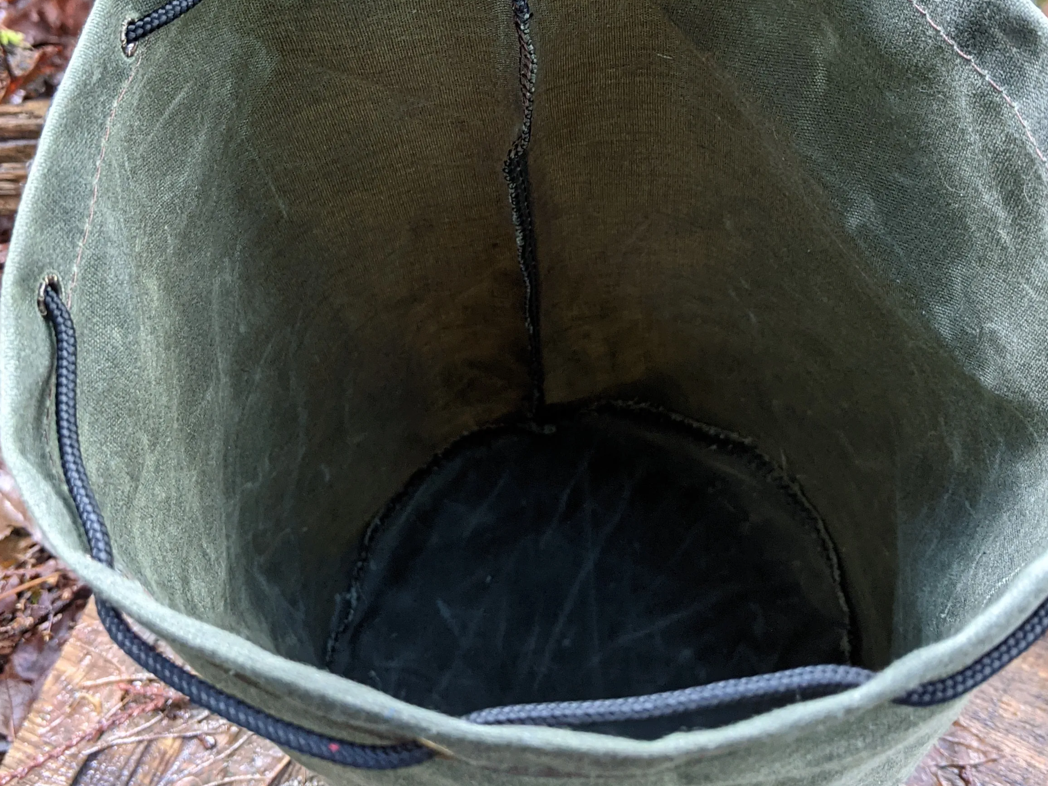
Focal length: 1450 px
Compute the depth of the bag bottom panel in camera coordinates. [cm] about 49.4 cm
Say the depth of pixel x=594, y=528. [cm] about 50.5 cm
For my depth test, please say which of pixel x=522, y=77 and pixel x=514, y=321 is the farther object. pixel x=514, y=321
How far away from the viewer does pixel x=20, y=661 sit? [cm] about 53.1 cm
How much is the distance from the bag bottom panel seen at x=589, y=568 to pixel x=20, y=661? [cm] about 21.4 cm
